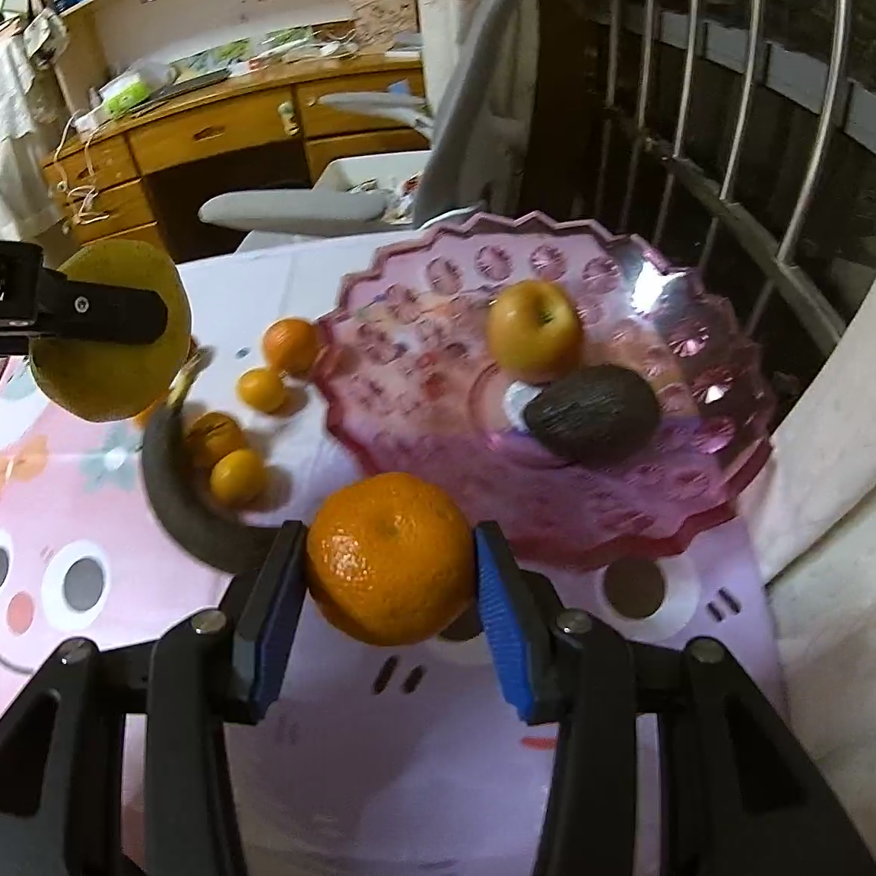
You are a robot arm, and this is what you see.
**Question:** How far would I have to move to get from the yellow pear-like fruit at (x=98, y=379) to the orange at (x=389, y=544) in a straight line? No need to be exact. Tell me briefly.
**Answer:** I get 12 centimeters.

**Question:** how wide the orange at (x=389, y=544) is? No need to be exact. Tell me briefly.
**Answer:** 4 centimeters

